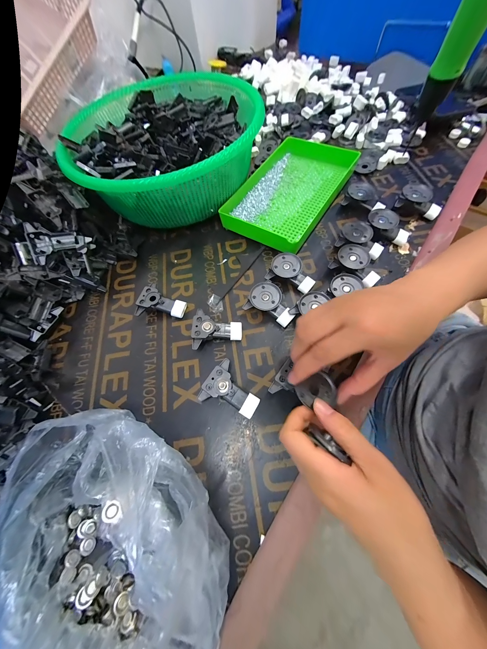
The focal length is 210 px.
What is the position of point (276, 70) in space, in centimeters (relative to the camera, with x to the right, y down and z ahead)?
(8.2, -65.3, 53.9)

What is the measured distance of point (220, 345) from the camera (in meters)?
0.296

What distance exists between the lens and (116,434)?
6.82 inches

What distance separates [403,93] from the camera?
493mm

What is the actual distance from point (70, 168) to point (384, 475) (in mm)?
497

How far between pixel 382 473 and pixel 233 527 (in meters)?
0.156

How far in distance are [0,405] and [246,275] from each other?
36.4 cm

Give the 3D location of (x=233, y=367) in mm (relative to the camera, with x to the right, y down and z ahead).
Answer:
(-14, 57, 282)

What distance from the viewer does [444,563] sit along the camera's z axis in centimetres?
14.3

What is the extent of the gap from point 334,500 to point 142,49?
113.9 cm

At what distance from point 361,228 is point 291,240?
0.104 meters

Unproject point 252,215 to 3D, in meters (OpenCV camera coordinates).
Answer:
(0.014, -0.193, 0.375)

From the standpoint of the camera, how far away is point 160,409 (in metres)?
0.268

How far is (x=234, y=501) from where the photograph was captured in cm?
22.4

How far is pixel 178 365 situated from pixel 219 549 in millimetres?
186

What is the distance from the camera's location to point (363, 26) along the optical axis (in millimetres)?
638

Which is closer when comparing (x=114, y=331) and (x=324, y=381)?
(x=324, y=381)

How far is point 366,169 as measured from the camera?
41.8 cm

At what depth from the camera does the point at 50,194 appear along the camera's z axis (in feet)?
0.983

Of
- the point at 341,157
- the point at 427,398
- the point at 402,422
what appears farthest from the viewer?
the point at 341,157

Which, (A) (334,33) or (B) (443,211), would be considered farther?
(A) (334,33)

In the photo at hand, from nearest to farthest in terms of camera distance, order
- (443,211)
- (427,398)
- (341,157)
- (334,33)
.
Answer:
(427,398) → (443,211) → (341,157) → (334,33)

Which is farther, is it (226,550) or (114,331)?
(114,331)
